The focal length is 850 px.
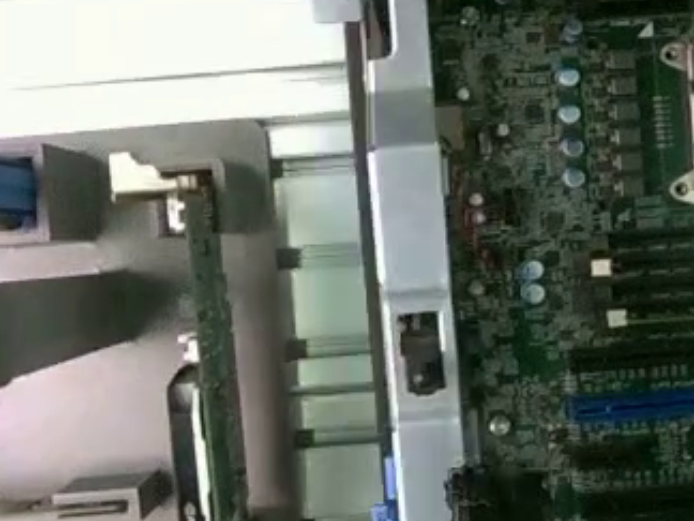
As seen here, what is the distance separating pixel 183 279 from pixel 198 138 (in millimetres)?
61

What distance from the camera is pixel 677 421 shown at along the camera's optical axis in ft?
1.120

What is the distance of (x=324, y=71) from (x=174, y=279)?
0.363ft

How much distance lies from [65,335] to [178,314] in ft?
0.249

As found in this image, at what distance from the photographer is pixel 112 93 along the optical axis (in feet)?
1.256

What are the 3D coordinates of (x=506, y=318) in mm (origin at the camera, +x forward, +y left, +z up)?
(347, -67, -24)

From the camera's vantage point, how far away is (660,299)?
0.337 m

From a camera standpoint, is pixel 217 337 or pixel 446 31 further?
pixel 446 31

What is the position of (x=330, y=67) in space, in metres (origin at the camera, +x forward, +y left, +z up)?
(0.370, 0.006, 0.084)

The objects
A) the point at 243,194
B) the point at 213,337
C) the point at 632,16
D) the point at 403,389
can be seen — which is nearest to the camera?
the point at 403,389

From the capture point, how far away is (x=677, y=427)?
13.44 inches

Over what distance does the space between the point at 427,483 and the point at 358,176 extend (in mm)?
183

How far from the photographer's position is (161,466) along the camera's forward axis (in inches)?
14.87

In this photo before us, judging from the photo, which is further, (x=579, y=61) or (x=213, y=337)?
(x=579, y=61)

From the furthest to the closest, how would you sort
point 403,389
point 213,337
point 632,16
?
point 632,16
point 213,337
point 403,389

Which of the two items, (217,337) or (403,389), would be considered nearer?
(403,389)

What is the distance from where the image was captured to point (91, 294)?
1.091 feet

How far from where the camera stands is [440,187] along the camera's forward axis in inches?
7.88

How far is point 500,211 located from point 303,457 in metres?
0.139

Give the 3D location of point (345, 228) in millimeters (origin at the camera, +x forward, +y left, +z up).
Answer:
(371, 0, 14)

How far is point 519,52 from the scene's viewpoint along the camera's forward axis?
1.123ft

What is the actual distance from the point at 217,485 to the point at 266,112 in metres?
0.160

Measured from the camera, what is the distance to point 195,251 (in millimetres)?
299
